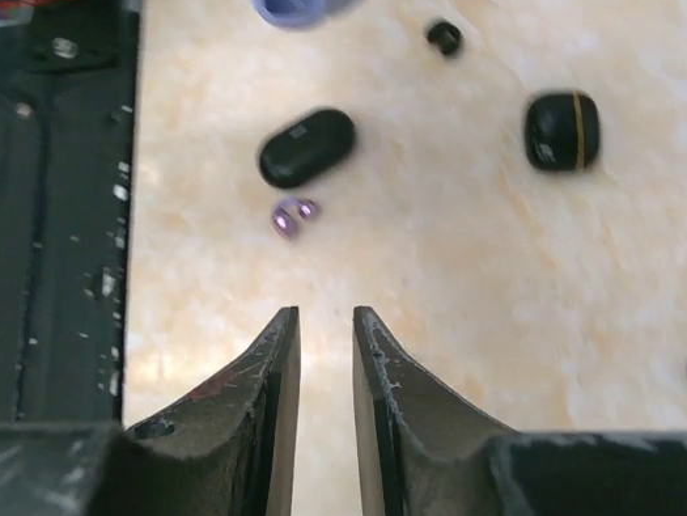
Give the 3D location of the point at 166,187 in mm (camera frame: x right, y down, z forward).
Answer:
(-119, -47, 379)

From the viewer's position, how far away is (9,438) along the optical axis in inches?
1.34

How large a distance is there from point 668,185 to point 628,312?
8.4cm

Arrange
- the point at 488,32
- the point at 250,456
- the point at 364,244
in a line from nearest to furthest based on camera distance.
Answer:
the point at 250,456
the point at 364,244
the point at 488,32

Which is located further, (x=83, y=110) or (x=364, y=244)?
(x=83, y=110)

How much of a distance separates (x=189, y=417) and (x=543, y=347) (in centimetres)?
28.6

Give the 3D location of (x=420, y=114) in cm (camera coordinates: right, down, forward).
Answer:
(5.1, -9.5, 37.3)

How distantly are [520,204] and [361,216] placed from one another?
0.099 m

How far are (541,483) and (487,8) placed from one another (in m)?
0.410

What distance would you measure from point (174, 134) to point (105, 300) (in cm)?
12.1

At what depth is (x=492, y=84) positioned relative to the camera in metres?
0.373

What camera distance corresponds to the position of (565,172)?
34.1 centimetres

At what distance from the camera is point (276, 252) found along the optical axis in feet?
1.182

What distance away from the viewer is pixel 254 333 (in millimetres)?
349

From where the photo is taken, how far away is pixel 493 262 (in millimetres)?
344

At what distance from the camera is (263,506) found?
6.9cm

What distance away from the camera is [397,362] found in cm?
10.5

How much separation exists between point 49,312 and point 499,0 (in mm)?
368

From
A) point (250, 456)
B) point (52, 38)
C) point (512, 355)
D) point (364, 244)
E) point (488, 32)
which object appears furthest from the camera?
point (52, 38)

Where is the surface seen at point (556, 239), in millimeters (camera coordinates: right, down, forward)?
(130, -12, 343)

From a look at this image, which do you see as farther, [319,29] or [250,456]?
[319,29]

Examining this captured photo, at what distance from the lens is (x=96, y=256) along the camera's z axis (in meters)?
0.371

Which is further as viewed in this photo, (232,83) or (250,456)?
(232,83)
